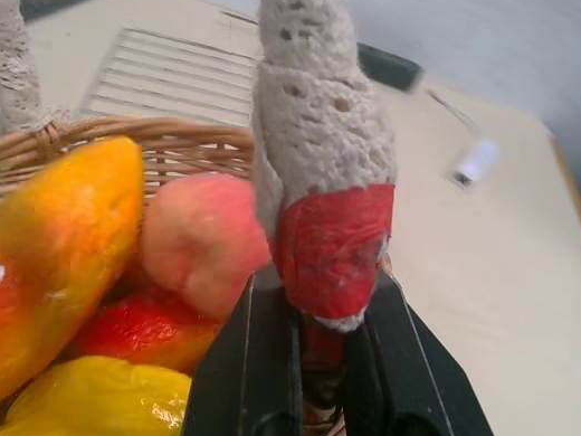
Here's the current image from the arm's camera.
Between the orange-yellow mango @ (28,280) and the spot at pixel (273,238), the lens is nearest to the spot at pixel (273,238).
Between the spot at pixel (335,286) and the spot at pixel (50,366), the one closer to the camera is the spot at pixel (335,286).
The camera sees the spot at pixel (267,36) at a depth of six centimetres.
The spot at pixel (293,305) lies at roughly seven centimetres from the camera.
